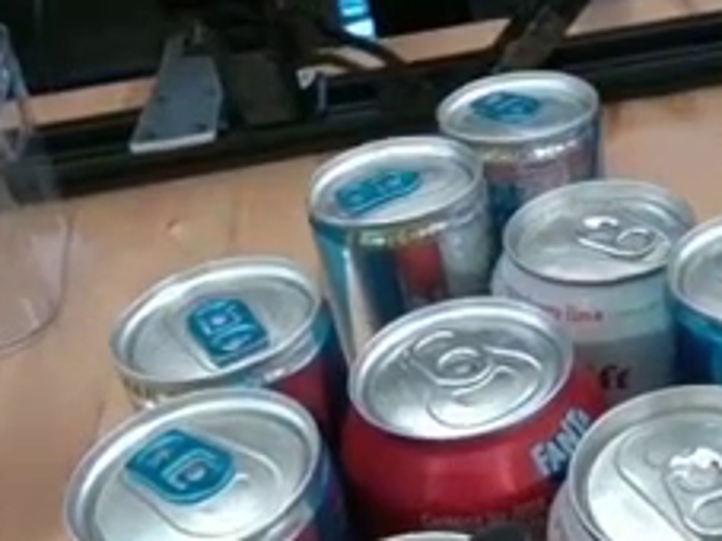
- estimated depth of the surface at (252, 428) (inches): 8.7
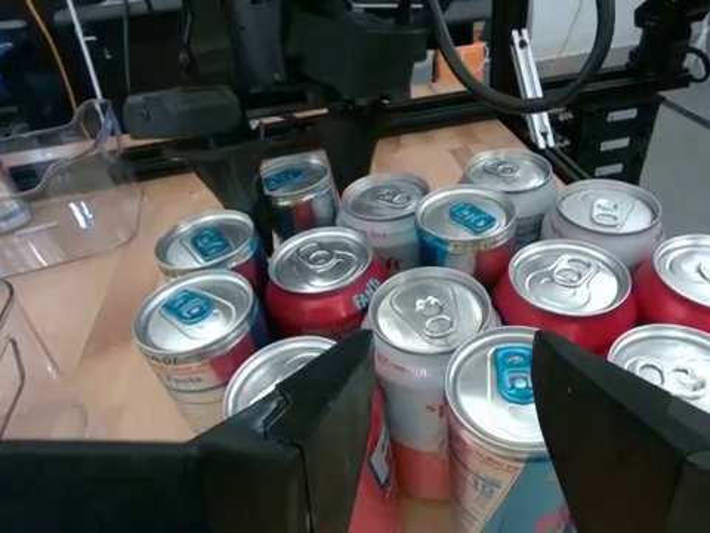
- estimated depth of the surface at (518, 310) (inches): 8.4
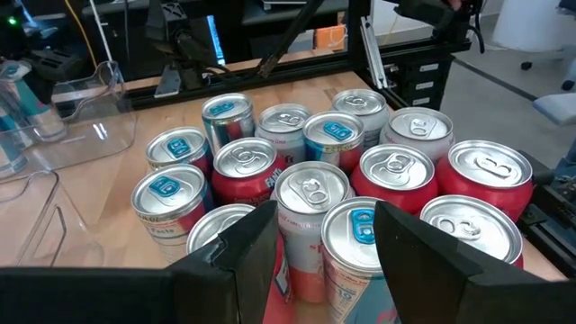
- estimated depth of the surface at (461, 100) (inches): 86.1
